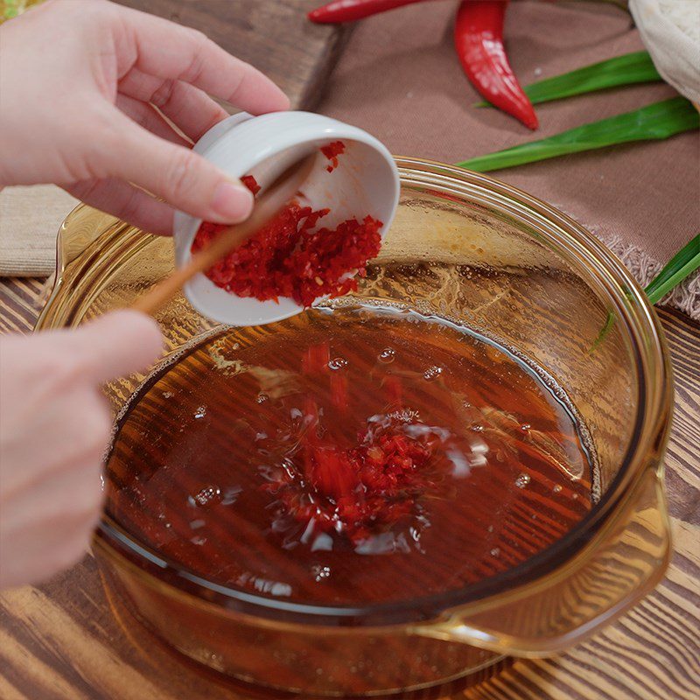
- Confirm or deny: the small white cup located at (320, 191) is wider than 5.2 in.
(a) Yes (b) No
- b
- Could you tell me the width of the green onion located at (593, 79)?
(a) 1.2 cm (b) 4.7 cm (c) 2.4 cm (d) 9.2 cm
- a
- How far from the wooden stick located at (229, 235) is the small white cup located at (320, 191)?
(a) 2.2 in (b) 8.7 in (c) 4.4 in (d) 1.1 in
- a
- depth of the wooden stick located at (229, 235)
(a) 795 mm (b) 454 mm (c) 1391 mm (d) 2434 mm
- b
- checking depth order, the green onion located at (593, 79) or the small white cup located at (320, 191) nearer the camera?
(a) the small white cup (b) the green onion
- a
